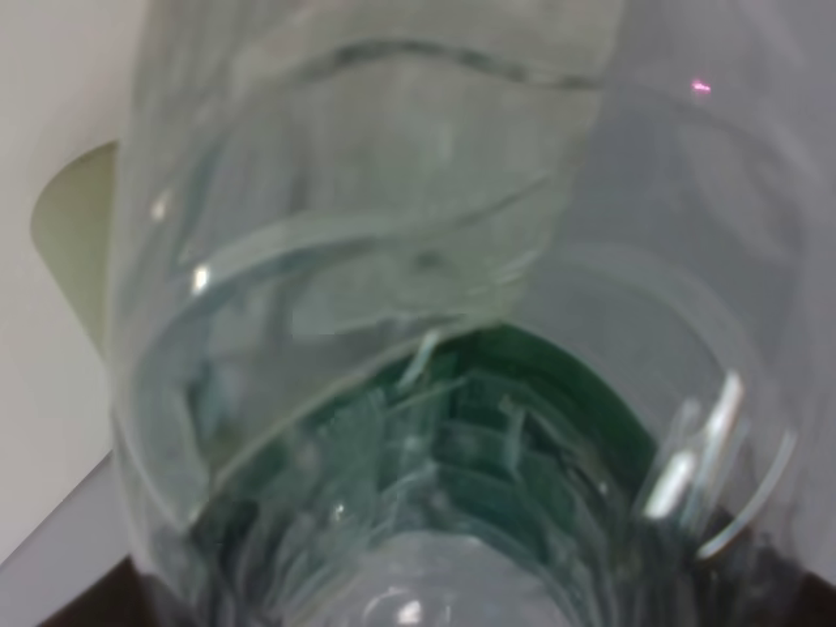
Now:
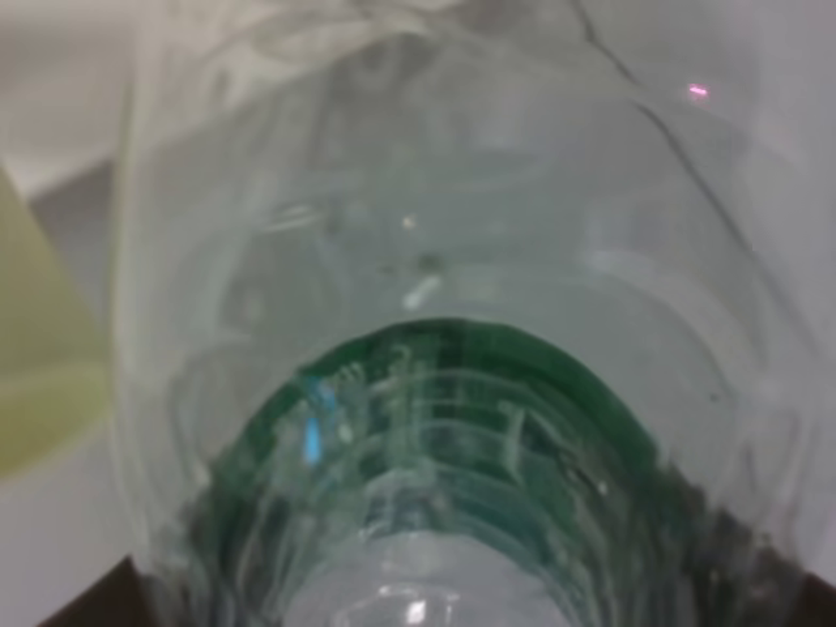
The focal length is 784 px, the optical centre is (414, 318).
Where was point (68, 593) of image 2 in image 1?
on the gripper
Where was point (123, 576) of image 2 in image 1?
on the gripper
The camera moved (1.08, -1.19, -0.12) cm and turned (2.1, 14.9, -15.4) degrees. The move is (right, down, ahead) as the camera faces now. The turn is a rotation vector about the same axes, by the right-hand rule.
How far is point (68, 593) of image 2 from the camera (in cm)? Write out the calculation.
Match in image 1: it moves with the camera, so can't triangulate
Estimated depth ~ 8.7 cm
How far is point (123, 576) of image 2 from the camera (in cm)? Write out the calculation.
Match in image 1: it moves with the camera, so can't triangulate
Estimated depth ~ 10.2 cm
